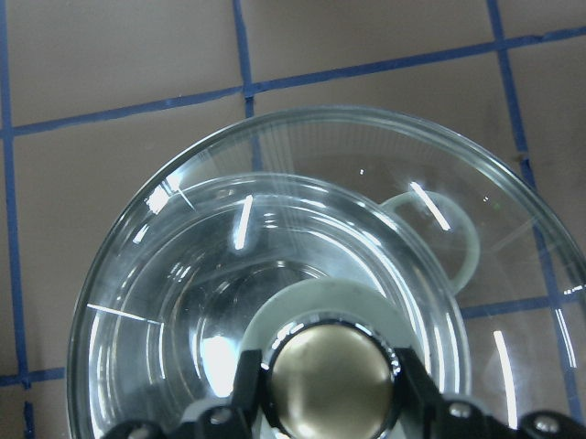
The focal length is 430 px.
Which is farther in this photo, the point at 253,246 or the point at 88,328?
the point at 253,246

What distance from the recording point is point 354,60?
0.404 meters

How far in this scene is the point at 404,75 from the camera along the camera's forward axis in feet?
1.310

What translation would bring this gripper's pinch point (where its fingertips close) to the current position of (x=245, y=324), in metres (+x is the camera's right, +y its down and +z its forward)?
(-0.043, 0.008, 0.109)

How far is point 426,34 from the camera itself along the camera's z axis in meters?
0.402

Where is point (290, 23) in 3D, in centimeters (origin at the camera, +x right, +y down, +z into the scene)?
(-0.4, -19.1, 41.3)

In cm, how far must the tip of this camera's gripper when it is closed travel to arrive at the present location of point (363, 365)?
3.0

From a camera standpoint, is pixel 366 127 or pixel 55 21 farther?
pixel 55 21

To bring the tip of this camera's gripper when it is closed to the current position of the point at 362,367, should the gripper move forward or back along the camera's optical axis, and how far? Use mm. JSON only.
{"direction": "back", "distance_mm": 26}

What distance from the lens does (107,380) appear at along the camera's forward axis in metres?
0.219

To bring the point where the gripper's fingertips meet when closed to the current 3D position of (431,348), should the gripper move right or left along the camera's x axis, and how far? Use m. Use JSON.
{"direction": "right", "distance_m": 0.076}

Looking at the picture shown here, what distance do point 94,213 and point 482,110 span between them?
1.231 ft

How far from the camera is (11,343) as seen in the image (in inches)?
15.62

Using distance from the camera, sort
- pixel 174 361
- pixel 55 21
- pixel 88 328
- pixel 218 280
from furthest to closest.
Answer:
pixel 55 21 > pixel 218 280 > pixel 174 361 > pixel 88 328

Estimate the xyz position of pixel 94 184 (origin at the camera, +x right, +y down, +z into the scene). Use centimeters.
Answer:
(-19.2, -3.4, 40.8)

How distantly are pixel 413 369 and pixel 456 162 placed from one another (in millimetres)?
120

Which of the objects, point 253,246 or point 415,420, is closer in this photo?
point 415,420

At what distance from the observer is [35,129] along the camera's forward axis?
16.49 inches

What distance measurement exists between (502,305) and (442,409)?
0.295 metres

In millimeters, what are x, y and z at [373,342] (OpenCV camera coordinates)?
(25, 40, 137)

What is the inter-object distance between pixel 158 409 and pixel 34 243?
258 millimetres

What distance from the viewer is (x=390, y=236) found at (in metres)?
0.271

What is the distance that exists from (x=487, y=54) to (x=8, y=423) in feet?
1.840

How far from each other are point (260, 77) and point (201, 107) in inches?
2.49

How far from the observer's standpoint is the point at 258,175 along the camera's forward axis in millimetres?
247

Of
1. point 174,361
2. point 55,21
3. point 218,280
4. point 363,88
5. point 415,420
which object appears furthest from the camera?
point 55,21

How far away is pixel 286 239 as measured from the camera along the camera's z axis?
27.9 centimetres
